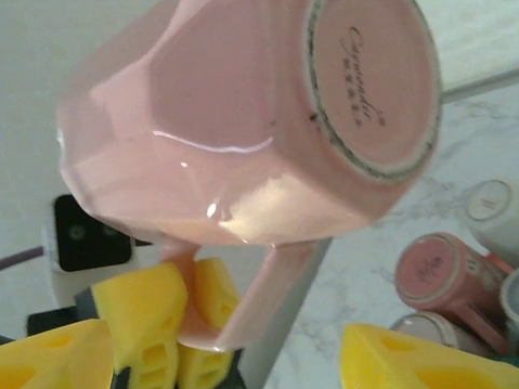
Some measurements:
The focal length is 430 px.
- The pink mug at pixel (263, 109): lateral and vertical shift needed to align the TCP?
(a) right 0.01 metres / down 0.05 metres
(b) right 0.01 metres / up 0.05 metres
- (b) right 0.01 metres / up 0.05 metres
- How far off is the pink mug at pixel (263, 109) from whoever took this picture?
(a) 0.04 metres
(b) 0.08 metres
- (b) 0.08 metres
